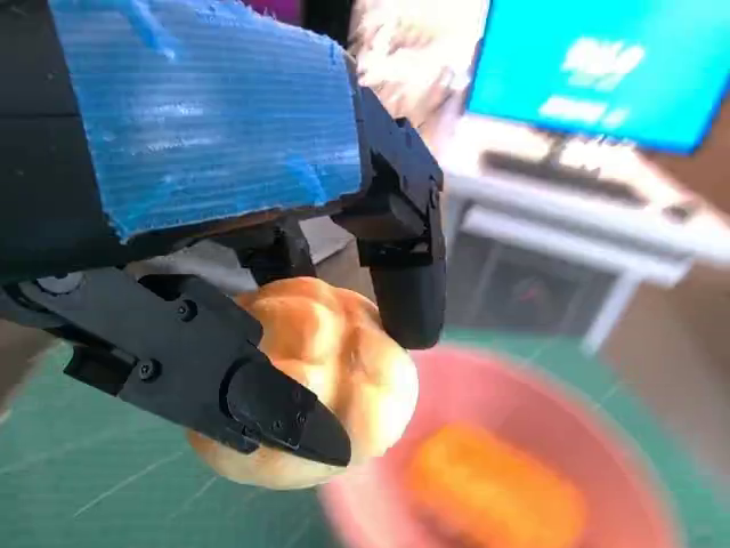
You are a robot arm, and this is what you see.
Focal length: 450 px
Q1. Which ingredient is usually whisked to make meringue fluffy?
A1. Egg whites

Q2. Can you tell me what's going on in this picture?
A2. A black robotic gripper with blue tape on it is at work above a green surface, with a blurry room and a lit screen in the background.

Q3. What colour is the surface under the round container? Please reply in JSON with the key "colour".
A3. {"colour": "green"}

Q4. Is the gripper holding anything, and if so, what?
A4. Yes, it's holding a golden-brown bread roll.

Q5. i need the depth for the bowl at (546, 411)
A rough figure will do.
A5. The depth is 324mm.

